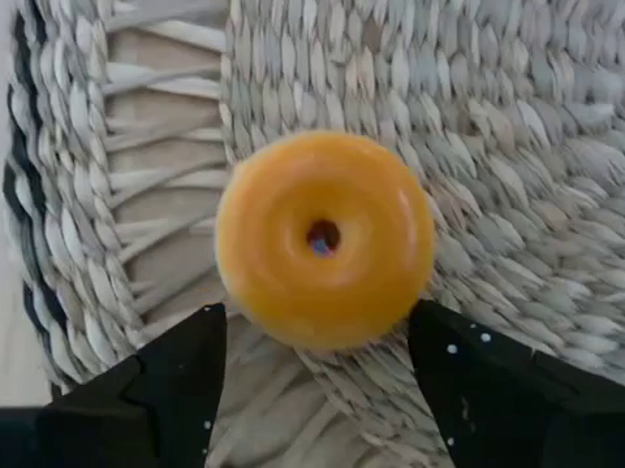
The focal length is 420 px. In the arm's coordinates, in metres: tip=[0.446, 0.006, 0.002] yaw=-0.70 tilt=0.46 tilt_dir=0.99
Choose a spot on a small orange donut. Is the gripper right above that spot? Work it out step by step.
Small orange donut: pixel (326, 241)
Going straight down, the gripper lands at: (314, 312)
Gap right in the image ≈ 0.003 m
Gap up in the image ≈ 0.017 m
Image right, in the arm's axes = (cos(yaw), sin(yaw)) = (cos(-0.70), sin(-0.70)) = (0.765, -0.644)
Image up, in the arm's axes = (-sin(yaw), cos(yaw)) = (0.644, 0.765)
Move = gap right × image right + gap up × image up = 0.003 × (0.765, -0.644) + 0.017 × (0.644, 0.765) = (0.013, 0.011) m
New position = tip + move = (0.446, 0.006) + (0.013, 0.011) = (0.459, 0.017) m
Distance to move = √(0.013² + 0.011²) = 0.017 m
Lined up (within 0.02 m)? 0.017 < 0.02, so yes
